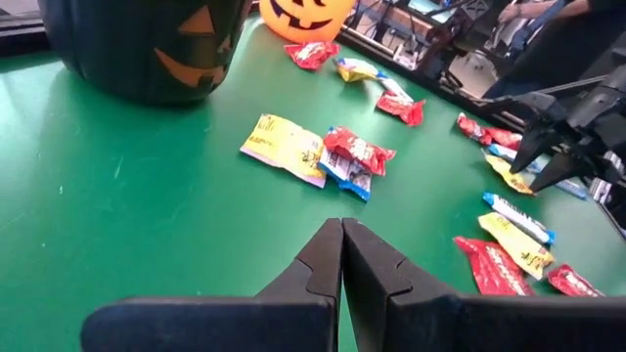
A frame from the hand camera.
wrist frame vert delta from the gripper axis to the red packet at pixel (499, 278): 12.4 cm down.
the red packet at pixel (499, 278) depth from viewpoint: 28.1 cm.
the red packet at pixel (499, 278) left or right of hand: Right.
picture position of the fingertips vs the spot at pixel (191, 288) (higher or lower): Higher.
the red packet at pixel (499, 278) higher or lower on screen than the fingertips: Lower.
